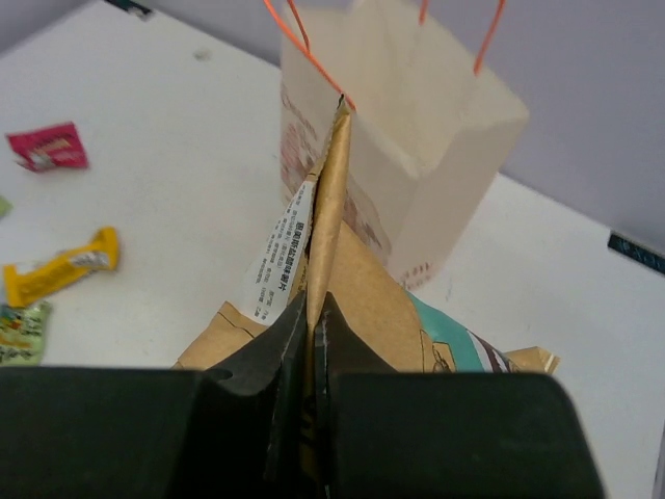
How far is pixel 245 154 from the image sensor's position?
61.0 centimetres

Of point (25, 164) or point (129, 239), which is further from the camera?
point (25, 164)

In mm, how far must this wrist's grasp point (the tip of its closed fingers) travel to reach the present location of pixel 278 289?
18

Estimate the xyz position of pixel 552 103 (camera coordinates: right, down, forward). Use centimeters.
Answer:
(27.6, -19.2, 50.7)

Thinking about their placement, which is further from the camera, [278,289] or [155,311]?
[155,311]

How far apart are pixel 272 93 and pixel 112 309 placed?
1.379ft

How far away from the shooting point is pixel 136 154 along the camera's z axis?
0.60 meters

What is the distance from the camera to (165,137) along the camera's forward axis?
2.023 ft

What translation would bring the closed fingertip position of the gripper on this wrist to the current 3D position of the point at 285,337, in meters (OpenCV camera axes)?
(-0.005, 0.003, -0.052)

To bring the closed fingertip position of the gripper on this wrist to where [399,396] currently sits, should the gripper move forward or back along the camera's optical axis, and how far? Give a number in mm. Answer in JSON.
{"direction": "back", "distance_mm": 117}

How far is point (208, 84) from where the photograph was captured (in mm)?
679

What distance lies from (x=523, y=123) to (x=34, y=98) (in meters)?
0.72

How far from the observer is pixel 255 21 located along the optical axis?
26.47 inches

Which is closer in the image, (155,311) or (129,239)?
(155,311)

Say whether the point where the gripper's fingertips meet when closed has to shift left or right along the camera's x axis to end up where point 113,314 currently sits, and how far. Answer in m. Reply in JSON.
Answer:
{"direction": "left", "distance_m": 0.253}

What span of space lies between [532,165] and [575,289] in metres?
0.19

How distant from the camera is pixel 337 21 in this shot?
366mm

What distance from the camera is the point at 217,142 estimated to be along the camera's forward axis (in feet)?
2.03

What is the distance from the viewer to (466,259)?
0.54m

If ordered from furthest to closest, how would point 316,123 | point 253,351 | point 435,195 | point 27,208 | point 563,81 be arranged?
point 27,208 > point 563,81 > point 316,123 > point 435,195 > point 253,351

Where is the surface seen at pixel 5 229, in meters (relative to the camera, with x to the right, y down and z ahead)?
(-0.428, -0.035, 0.526)

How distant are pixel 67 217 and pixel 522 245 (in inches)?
24.37

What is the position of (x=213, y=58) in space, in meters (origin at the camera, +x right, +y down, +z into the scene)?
(-0.211, -0.347, 0.712)

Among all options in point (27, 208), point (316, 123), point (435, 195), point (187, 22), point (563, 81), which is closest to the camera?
point (435, 195)

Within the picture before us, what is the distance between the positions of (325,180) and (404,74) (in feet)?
0.99

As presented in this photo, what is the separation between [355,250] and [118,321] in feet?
1.34

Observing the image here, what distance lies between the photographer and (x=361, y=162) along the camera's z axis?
1.019 feet
